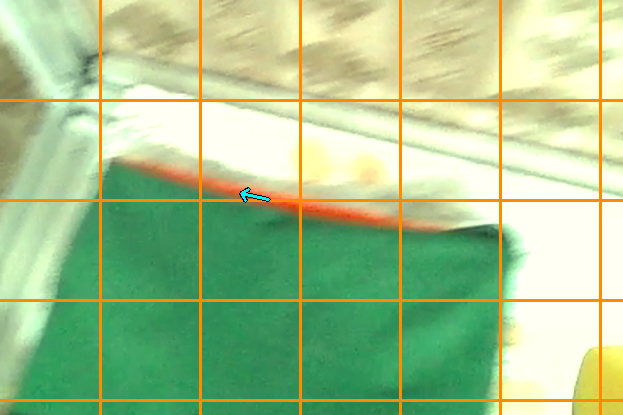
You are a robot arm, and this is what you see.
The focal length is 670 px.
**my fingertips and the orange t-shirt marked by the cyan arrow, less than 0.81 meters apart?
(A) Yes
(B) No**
(A) Yes

